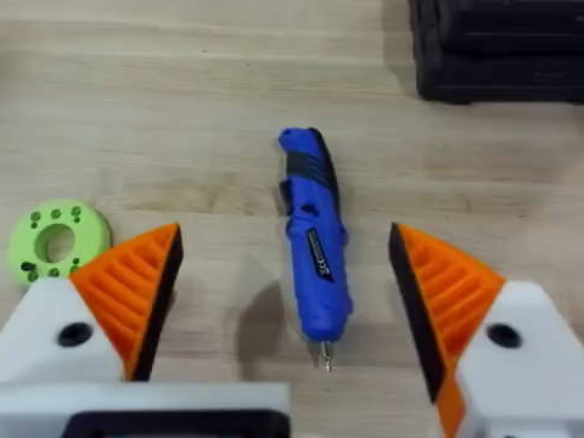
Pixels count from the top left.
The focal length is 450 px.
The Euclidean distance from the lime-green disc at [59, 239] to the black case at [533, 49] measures 19 inches.
